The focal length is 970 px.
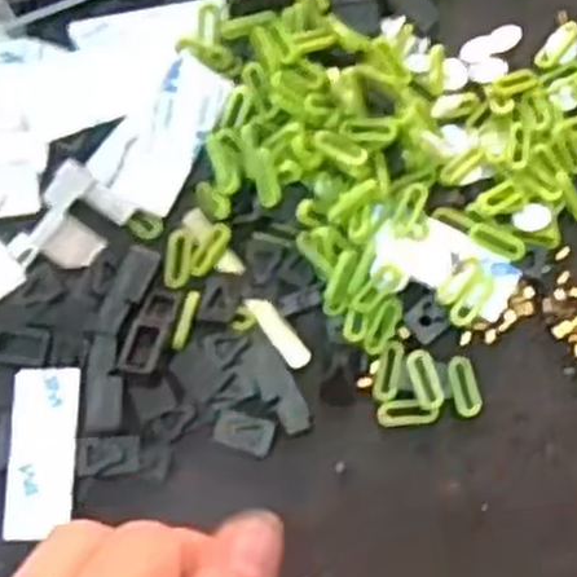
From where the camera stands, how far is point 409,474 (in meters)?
0.314

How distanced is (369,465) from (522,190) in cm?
10.3

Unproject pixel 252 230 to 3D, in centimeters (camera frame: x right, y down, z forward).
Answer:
(-1.1, -2.0, 33.3)

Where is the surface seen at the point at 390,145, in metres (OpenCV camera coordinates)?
(0.034, -0.047, 0.317)

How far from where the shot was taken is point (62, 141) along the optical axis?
333 millimetres

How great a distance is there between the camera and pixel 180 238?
336 mm

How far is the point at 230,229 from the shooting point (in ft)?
1.081

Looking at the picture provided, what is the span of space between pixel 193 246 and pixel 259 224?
0.077 ft

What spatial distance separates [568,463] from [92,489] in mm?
151

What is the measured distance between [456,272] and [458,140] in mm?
50

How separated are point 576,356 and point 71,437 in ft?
0.537

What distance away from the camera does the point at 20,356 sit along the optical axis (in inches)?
12.82

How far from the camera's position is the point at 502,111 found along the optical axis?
32.7cm

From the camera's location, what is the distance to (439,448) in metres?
0.315

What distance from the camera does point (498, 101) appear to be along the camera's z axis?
32.7 cm

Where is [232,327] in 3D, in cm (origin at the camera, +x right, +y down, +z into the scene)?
(-1.8, 1.3, 32.5)

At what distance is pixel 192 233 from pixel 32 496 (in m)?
0.096

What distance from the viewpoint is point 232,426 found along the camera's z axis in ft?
1.053
